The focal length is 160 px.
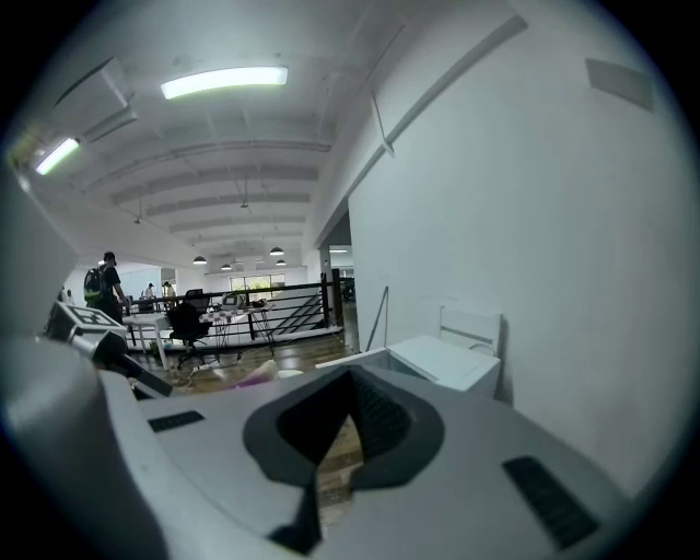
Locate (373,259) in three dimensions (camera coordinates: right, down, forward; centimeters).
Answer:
(19.6, -19.9, 152.1)

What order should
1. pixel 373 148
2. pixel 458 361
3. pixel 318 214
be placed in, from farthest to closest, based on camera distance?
pixel 318 214 → pixel 373 148 → pixel 458 361

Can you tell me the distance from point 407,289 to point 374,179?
104.9cm

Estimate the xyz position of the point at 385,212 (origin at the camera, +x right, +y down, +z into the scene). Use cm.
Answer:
(27.0, -55.9, 127.9)

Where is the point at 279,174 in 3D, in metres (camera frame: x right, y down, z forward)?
(-1.574, -2.301, 3.028)

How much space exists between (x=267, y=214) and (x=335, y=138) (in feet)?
11.474

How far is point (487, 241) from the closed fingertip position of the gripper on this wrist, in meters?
0.777

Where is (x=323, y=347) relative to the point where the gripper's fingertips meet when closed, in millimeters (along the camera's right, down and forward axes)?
(-439, 956, 2286)

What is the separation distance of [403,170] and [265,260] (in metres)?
5.672

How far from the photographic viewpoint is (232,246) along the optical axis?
5.103m

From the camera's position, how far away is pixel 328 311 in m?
3.138

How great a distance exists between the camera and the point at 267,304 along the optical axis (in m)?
2.268

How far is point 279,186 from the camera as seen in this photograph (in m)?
3.557

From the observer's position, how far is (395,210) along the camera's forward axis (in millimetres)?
1153

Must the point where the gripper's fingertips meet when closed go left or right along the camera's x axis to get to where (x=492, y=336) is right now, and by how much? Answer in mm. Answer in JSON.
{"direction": "right", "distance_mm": 580}

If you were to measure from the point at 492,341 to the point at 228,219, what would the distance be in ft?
20.936

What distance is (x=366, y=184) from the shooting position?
1524mm

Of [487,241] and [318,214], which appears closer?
[487,241]

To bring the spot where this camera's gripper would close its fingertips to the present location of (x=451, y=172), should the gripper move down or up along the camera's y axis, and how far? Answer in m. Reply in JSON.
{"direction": "up", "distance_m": 0.610}

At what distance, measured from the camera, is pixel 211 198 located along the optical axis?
10.770 feet

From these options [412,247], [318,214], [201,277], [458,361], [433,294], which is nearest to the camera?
[458,361]

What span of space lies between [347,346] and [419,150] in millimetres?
2429

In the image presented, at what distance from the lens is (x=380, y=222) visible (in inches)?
54.01

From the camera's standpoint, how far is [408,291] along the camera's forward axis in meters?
1.092

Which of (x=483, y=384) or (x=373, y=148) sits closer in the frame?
(x=483, y=384)

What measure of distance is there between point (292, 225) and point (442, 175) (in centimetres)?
558.9

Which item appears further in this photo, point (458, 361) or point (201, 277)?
point (201, 277)
